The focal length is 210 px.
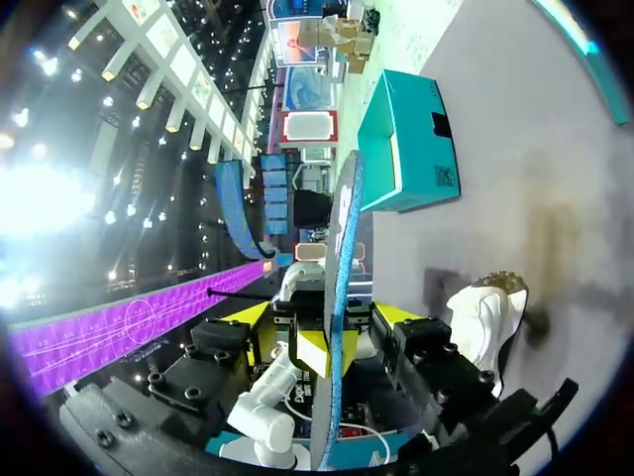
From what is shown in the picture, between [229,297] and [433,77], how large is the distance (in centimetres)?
875.8

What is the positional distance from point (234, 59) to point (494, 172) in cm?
966.2

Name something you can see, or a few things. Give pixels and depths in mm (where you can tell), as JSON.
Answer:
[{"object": "shoe", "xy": [484, 308], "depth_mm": 187}, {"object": "insole", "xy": [338, 269]}]

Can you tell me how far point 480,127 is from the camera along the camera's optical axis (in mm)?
262

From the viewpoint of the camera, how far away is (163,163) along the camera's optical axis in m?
4.750

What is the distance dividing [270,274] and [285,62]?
822.4 centimetres

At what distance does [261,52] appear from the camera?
20.856ft

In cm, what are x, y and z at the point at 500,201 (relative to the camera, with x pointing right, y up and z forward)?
(28.5, 4.2, 24.3)

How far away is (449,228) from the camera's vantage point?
40.6 cm

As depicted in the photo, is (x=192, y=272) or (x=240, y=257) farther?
(x=240, y=257)

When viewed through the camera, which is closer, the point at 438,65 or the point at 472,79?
the point at 472,79

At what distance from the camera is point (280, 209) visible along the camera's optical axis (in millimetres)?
7769

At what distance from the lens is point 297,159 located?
7735mm

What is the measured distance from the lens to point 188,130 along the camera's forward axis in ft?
17.867

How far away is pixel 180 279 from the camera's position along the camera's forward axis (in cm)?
578.0

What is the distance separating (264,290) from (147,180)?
582.3 centimetres

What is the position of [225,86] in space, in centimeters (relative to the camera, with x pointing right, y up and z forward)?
(-373.4, 549.0, 618.5)

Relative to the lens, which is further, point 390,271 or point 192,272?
point 192,272
